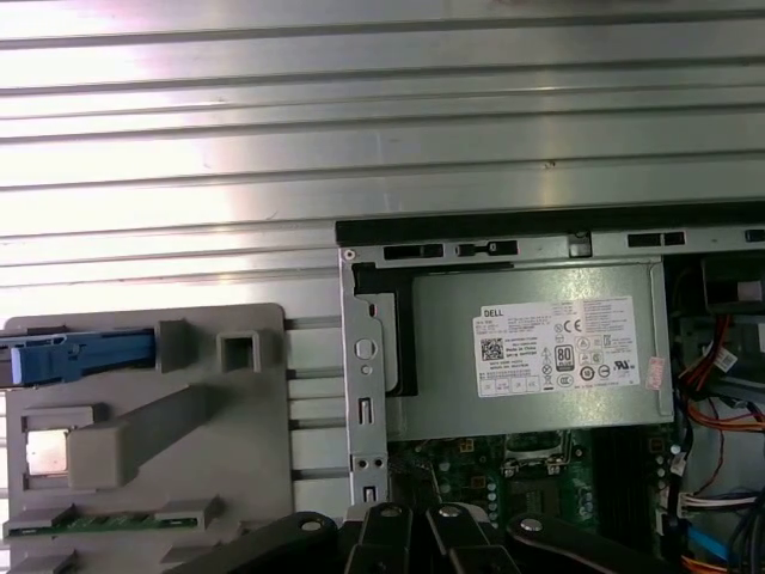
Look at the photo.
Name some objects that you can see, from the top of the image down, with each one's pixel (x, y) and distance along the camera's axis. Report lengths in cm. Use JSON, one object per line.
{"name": "blue plastic part", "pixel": [66, 356], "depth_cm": 23.8}
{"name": "green motherboard", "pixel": [551, 474], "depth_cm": 35.7}
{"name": "blue plastic part", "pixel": [713, 545], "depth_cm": 31.7}

